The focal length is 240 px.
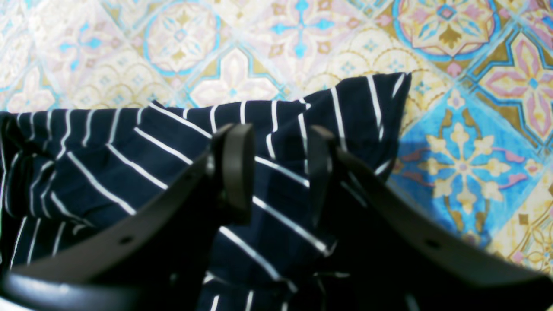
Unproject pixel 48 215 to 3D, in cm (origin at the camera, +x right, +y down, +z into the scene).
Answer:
(-18.7, 4.9, 19.0)

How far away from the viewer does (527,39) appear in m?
0.18

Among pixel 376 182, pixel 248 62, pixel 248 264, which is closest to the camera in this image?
pixel 376 182

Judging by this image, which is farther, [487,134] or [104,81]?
[104,81]

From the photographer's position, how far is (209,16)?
236 millimetres

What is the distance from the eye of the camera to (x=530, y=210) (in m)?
0.16

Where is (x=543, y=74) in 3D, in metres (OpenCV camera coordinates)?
(0.206, -0.063, 0.179)

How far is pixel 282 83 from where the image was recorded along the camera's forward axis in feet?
0.69

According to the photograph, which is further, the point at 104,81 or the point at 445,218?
the point at 104,81

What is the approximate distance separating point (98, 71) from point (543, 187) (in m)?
0.40

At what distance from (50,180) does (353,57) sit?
274 mm

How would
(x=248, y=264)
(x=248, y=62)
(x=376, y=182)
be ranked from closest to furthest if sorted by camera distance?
(x=376, y=182) < (x=248, y=264) < (x=248, y=62)

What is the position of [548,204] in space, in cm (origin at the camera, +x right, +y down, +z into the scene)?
(19.1, 3.5, 16.2)

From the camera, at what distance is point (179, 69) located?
0.23m

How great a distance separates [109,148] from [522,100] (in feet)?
1.08

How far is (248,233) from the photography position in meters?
0.16

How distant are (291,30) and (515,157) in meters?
0.20

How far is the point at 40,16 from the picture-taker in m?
0.28

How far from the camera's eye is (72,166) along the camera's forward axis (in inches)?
7.60

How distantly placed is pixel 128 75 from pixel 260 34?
139 mm

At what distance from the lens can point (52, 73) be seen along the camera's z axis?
0.26m

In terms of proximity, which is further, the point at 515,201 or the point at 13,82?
the point at 13,82

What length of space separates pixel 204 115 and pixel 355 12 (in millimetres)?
162
